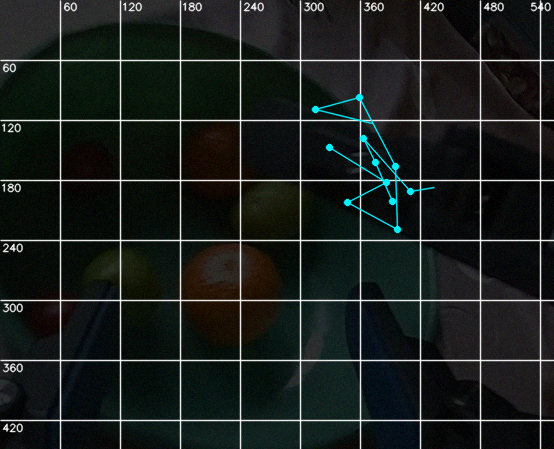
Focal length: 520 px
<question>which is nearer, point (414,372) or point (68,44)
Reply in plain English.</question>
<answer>Point (414,372).</answer>
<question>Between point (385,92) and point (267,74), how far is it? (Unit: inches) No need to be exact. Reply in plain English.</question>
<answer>It's about 8 inches.</answer>
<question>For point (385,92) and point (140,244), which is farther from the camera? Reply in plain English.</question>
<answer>Point (385,92) is deeper.</answer>
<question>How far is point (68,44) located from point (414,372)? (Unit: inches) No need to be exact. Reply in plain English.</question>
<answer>About 8 inches.</answer>
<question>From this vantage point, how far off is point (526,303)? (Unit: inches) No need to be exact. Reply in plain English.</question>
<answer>Its depth is about 15 inches.</answer>
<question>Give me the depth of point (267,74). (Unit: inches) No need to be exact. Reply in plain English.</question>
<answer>10 inches or so.</answer>
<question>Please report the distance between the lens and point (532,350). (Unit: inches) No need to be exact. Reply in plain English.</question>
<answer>Its depth is about 15 inches.</answer>
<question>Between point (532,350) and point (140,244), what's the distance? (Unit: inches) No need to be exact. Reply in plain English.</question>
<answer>The distance is about 12 inches.</answer>
